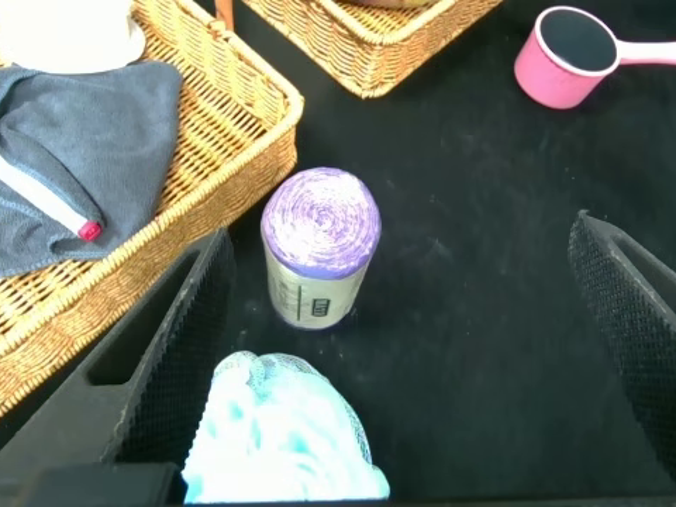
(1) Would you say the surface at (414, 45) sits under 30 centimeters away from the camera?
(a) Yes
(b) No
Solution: b
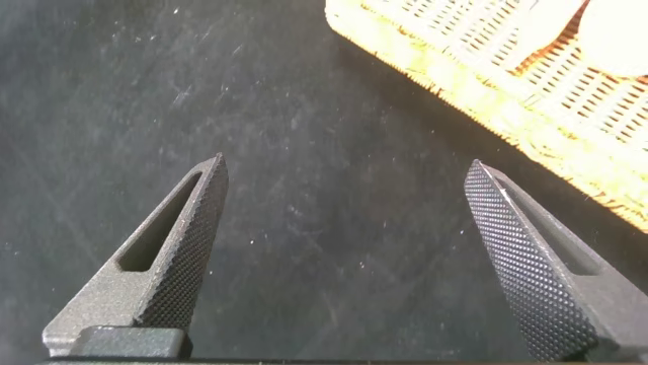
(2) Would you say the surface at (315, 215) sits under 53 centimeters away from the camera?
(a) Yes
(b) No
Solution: a
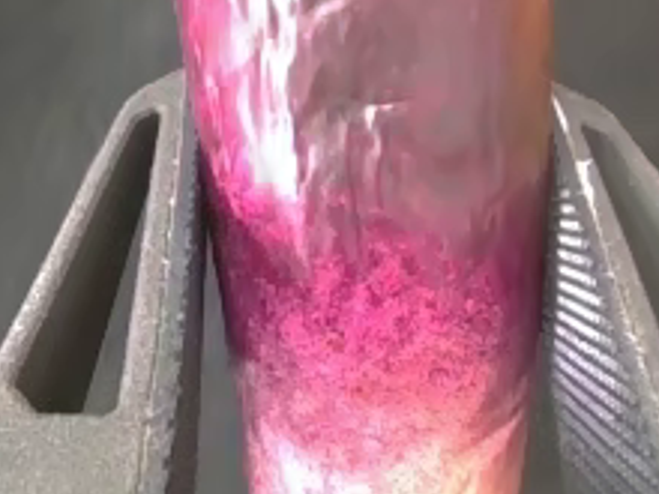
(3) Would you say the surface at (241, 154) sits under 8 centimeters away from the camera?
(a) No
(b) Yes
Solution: a
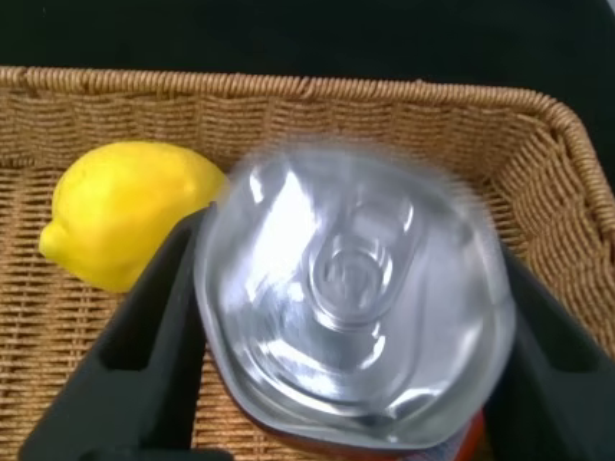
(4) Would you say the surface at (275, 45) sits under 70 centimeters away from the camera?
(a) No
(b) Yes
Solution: b
